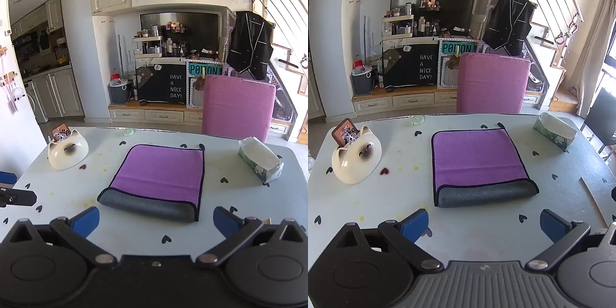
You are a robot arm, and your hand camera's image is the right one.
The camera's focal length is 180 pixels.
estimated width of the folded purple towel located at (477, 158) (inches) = 12
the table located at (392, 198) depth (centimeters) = 44
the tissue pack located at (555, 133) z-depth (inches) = 27
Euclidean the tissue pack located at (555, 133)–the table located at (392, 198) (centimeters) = 62
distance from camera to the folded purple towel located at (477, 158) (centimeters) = 59
